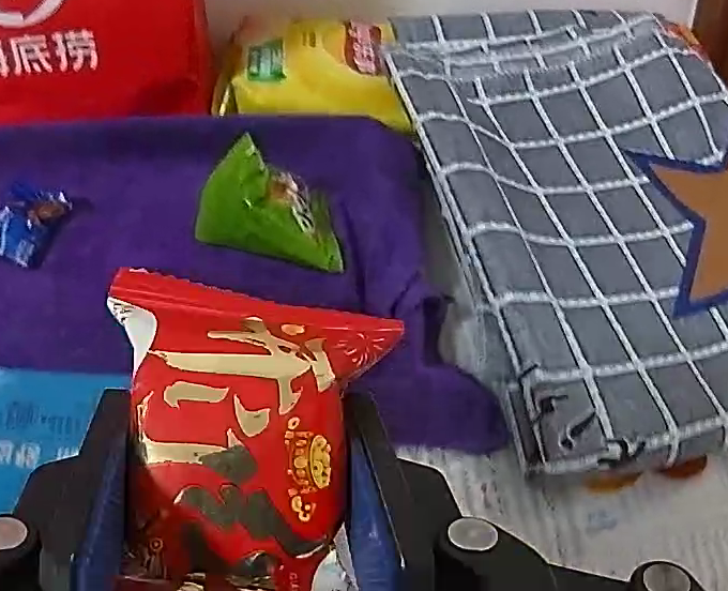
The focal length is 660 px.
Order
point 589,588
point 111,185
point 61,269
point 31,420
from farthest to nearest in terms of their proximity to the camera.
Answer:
1. point 111,185
2. point 61,269
3. point 31,420
4. point 589,588

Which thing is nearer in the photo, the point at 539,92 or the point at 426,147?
the point at 426,147

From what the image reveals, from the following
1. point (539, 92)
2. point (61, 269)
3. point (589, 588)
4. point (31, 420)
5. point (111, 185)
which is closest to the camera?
point (589, 588)

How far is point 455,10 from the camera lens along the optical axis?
51.8 cm

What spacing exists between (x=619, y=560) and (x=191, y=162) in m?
0.349

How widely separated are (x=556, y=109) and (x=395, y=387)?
254 mm

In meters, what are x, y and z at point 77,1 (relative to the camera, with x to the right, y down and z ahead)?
(-0.167, -0.177, 0.340)

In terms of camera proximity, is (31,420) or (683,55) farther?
(683,55)

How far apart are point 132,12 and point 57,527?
1.174 ft

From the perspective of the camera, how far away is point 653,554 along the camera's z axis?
280mm

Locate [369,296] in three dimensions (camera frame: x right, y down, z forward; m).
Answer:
(0.003, 0.000, 0.345)

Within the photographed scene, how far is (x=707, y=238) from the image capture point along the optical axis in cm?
38.2

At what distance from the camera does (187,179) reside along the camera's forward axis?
414 millimetres

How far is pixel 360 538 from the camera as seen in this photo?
0.308ft

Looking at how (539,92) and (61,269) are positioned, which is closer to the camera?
(61,269)

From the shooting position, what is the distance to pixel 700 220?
39.1 cm

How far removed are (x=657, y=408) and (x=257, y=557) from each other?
26.0 centimetres

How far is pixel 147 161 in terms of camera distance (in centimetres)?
41.7

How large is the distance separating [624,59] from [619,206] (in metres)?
0.124

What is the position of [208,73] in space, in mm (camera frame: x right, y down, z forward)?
(-103, -151, 420)

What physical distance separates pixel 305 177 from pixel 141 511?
0.346 m

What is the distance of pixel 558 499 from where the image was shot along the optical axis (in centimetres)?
29.8

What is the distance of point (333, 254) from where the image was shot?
362 mm
